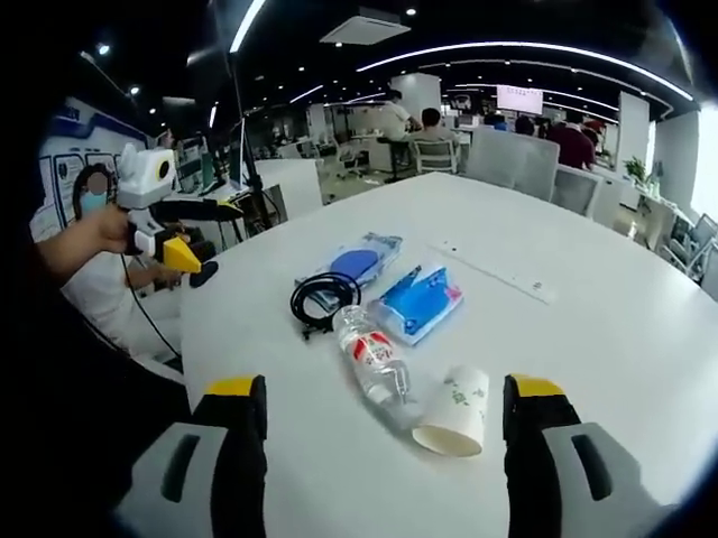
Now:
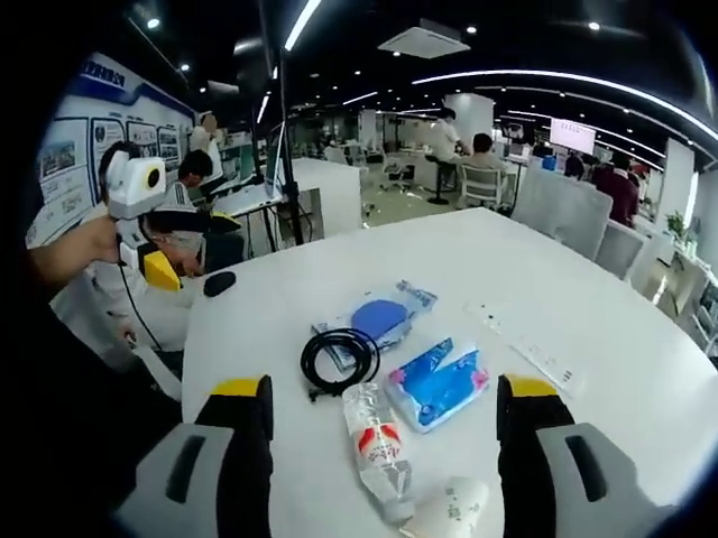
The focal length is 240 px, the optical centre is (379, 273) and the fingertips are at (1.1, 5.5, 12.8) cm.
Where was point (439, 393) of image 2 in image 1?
[418, 306]
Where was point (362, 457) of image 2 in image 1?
[360, 365]
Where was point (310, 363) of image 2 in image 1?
[299, 307]
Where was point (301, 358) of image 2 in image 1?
[290, 303]
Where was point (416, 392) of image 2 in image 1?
[397, 305]
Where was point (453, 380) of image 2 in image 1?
[429, 295]
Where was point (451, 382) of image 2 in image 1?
[428, 297]
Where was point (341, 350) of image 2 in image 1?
[325, 294]
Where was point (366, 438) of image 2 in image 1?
[359, 347]
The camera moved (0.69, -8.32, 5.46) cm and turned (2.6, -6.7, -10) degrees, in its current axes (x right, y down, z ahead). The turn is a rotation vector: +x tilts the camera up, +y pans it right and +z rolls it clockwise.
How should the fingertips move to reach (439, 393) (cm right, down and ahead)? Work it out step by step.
In image 1: (418, 306)
Lens distortion: too large to triangulate
Depth by eye ≈ 27.9 cm
Right of the camera ≈ 7.8 cm
Down from the camera ≈ 15.9 cm
Offset = (right, down, depth) - fingertips = (7.8, 15.9, 27.9) - (1.1, 5.5, 12.8) = (6.7, 10.4, 15.1) cm
Is that point where the fingertips would close? no
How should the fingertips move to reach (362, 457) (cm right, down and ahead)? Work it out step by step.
In image 1: (360, 365)
Lens distortion: too large to triangulate
Depth by eye ≈ 19.4 cm
Right of the camera ≈ -1.8 cm
Down from the camera ≈ 19.3 cm
Offset = (right, down, depth) - fingertips = (-1.8, 19.3, 19.4) - (1.1, 5.5, 12.8) = (-2.9, 13.8, 6.6) cm
Is that point where the fingertips would close? no
